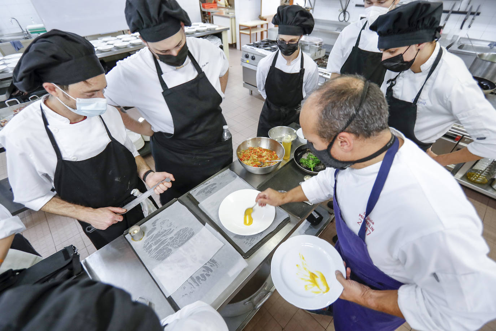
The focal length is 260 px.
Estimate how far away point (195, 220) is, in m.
0.96
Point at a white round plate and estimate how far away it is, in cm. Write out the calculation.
Pixel: (314, 263)
Opposite edges: (289, 239), (325, 306)
Size in the image = sqrt((325 - 289)^2 + (306 - 239)^2) = 76 px
Real size: about 26.5 cm
Distance from the camera = focal length * real size / size in the image = 260 * 26.5 / 76 = 90.7 cm
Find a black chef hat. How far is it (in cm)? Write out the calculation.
Pixel: (56, 61)
Opposite edges: (12, 73), (94, 52)
Size in the image = sqrt((94 - 12)^2 + (73 - 52)^2) = 85 px
Real size: about 26.3 cm
Distance from the camera = focal length * real size / size in the image = 260 * 26.3 / 85 = 80.4 cm
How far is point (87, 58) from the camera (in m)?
0.84
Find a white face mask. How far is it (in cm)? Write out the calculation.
Pixel: (86, 105)
Opposite edges: (55, 97), (106, 110)
Size in the image = sqrt((106 - 55)^2 + (110 - 97)^2) = 53 px
Real size: about 18.5 cm
Distance from the camera = focal length * real size / size in the image = 260 * 18.5 / 53 = 90.8 cm
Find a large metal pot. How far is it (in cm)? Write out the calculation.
Pixel: (251, 294)
Opposite edges: (229, 316), (270, 265)
Size in the image = sqrt((270 - 229)^2 + (316 - 265)^2) = 65 px
Real size: about 30.7 cm
Distance from the camera = focal length * real size / size in the image = 260 * 30.7 / 65 = 122.8 cm
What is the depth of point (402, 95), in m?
1.20
